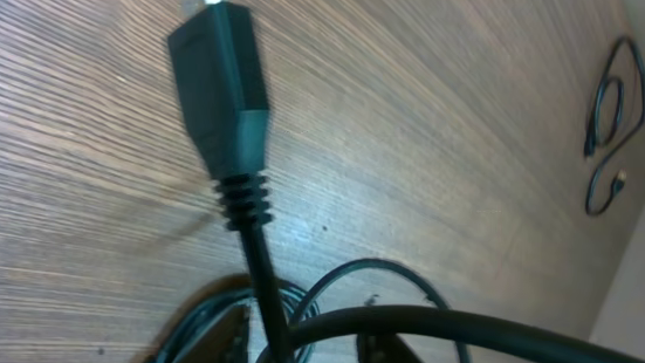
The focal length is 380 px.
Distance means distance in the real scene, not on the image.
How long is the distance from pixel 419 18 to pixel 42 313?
28.7 cm

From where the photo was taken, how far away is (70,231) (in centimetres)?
17.0

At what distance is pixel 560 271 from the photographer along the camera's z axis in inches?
21.82

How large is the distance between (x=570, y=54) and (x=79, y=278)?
493 mm

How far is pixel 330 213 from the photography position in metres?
0.26

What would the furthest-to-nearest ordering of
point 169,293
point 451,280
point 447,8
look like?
point 451,280 → point 447,8 → point 169,293

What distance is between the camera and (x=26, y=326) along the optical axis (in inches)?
6.57

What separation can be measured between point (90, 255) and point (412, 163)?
228mm

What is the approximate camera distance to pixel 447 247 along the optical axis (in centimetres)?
36.2

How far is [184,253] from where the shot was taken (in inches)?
8.11

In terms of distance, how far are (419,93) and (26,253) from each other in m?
0.26

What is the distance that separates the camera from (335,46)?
236 mm

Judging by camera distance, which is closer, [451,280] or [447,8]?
[447,8]

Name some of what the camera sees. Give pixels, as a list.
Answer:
- black plug [220, 86]

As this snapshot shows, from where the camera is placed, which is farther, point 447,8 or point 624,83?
point 624,83

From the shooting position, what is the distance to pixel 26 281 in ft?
0.54

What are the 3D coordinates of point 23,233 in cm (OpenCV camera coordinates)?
(-13.0, 2.3, 15.9)

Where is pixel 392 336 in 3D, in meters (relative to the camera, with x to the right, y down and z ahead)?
(0.014, 0.031, 0.075)
